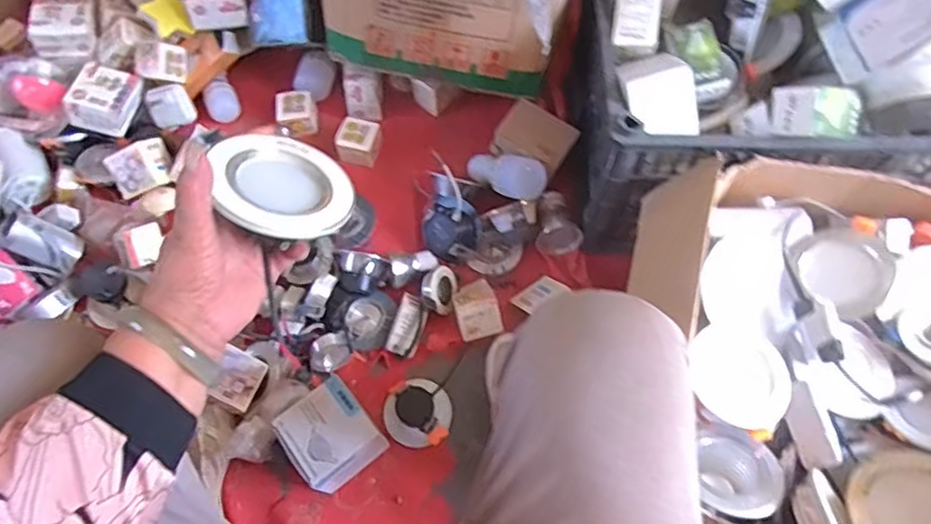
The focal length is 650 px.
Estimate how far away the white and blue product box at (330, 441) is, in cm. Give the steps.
Edges: (300, 399), (357, 474)
True size ≈ 11.8 cm
Apparent size = sqrt((357 - 300)^2 + (474 - 399)^2) = 94 px
Depth = focal length * true size / apparent size = 650 * 11.8 / 94 = 81.6 cm
